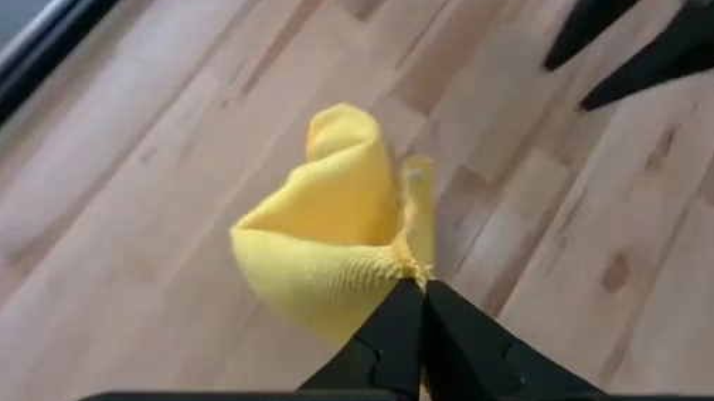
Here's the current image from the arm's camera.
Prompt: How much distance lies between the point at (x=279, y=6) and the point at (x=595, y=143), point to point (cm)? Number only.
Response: 29.9

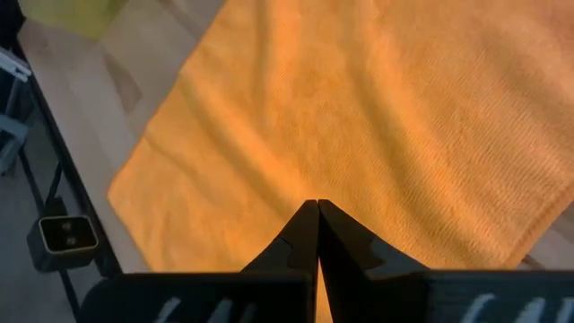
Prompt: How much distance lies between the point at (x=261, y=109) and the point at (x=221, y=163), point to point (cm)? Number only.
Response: 5.7

